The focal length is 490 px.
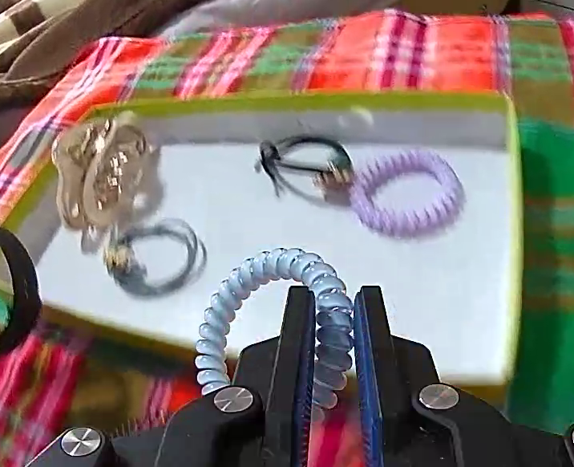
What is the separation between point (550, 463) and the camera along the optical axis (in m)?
0.066

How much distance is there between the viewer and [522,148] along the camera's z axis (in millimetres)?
241

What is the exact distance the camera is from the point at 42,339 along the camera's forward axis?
9.58 inches

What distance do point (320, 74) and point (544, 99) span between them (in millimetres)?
149

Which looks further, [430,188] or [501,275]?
[430,188]

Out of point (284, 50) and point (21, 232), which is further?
point (284, 50)

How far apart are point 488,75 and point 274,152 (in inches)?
5.67

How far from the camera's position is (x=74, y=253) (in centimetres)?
28.0

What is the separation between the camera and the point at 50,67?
526 millimetres

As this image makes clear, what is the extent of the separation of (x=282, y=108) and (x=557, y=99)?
16.7cm

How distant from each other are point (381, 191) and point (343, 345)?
0.460ft

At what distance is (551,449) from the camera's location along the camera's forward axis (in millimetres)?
68

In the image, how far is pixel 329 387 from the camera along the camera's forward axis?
120 millimetres

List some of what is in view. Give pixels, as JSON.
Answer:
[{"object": "pale blue spiral hair tie", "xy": [245, 275]}]

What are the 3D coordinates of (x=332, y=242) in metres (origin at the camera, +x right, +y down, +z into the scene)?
(0.021, 0.004, 0.235)

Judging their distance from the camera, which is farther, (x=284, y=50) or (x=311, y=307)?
(x=284, y=50)

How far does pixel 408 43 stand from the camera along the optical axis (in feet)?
1.043

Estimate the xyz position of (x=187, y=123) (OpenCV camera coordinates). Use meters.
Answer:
(-0.065, -0.070, 0.310)
